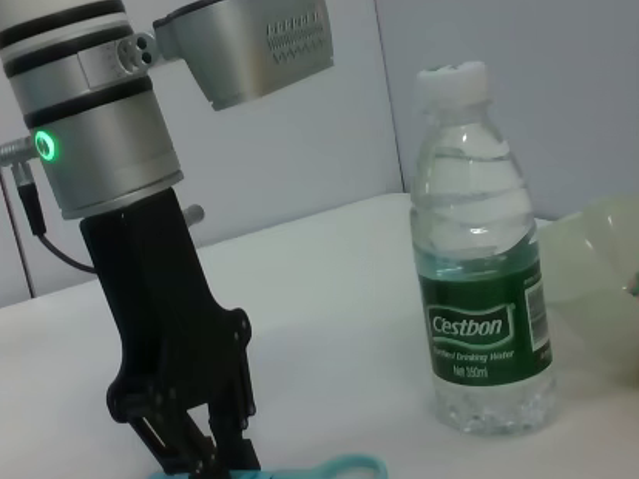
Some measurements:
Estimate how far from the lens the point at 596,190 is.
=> 736 mm.
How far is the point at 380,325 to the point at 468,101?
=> 243 mm.
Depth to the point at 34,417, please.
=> 580 mm.
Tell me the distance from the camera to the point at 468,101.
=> 420 mm.
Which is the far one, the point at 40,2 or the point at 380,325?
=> The point at 380,325.
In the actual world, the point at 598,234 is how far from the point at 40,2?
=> 374 mm.
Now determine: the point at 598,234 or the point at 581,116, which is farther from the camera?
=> The point at 581,116.
